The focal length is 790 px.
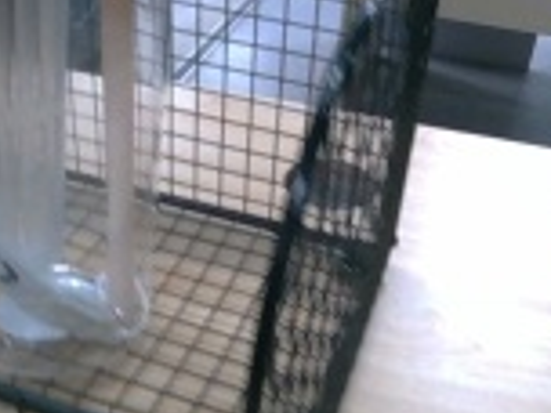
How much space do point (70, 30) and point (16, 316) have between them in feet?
0.348

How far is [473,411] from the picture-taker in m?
0.290

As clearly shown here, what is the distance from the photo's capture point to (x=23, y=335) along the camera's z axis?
10.58 inches

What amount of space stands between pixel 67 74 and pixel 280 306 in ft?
0.368

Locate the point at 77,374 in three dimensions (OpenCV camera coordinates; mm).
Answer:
(-72, 61, 286)

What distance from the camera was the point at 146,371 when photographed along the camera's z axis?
29.0 centimetres

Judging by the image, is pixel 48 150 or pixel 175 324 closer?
pixel 48 150

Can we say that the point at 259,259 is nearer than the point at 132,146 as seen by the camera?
No

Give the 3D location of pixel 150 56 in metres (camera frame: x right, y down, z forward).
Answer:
(-0.037, -0.044, 0.230)

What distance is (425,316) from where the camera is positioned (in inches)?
13.08

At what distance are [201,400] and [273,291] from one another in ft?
0.521

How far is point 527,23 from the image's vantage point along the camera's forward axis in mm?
1486

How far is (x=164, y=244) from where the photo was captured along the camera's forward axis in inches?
14.00

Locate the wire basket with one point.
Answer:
(338, 201)

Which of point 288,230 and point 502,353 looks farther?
point 502,353

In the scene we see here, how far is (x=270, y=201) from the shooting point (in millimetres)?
403

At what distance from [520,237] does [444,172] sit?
6.4 centimetres

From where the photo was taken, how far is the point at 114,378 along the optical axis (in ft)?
0.939
